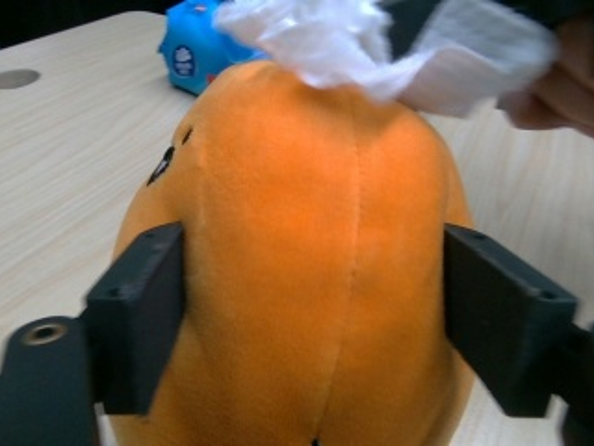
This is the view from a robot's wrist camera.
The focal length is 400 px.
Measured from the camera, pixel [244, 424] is 3.1 in away.
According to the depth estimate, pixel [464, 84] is 4.2 in from the camera.
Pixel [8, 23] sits 59.0 in from the camera.
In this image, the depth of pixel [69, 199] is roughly 10.0 in.
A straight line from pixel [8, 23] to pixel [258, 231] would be 77.8 in long.
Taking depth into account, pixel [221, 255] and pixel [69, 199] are 8.7 in apart.
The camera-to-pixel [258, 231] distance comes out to 3.1 in.
